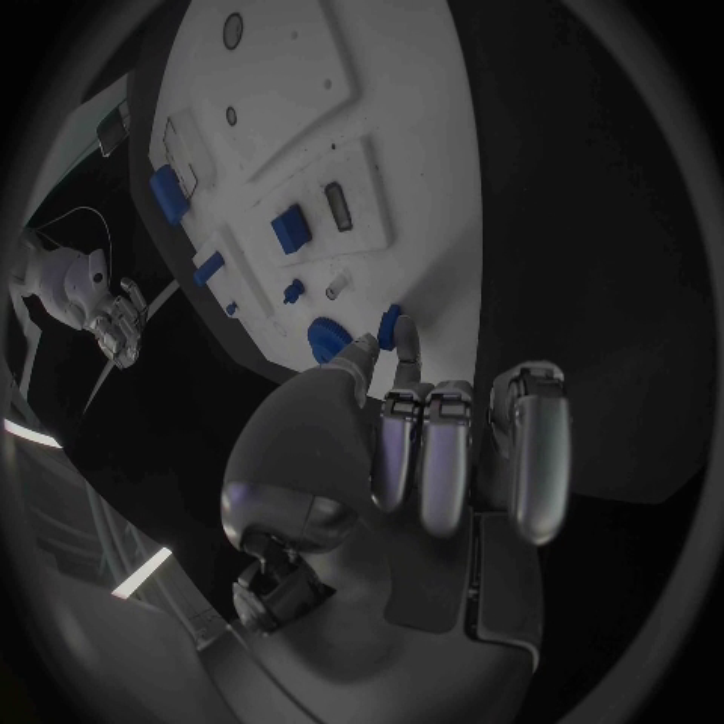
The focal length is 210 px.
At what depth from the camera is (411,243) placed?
11.1 cm

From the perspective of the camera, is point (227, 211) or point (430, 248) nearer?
point (430, 248)

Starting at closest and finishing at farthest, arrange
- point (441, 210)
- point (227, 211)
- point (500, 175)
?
point (500, 175), point (441, 210), point (227, 211)

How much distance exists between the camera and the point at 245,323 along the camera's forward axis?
347mm

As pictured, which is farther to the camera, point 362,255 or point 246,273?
point 246,273

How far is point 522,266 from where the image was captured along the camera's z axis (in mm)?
87

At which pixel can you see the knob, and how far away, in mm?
(325, 340), 208 mm

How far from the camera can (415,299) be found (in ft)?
0.445

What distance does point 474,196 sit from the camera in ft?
0.252

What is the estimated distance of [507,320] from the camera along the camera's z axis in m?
0.112

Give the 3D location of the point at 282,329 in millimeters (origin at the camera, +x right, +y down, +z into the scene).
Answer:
(-117, -38, 278)

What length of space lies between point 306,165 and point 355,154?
42 millimetres

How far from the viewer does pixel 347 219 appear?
0.110 meters

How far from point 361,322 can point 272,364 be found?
1.117 feet

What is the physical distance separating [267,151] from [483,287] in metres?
0.152

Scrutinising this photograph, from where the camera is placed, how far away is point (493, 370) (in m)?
0.142

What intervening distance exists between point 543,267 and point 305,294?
0.639 feet

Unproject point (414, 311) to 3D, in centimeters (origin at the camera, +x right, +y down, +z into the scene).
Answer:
(3.4, -2.9, 14.3)
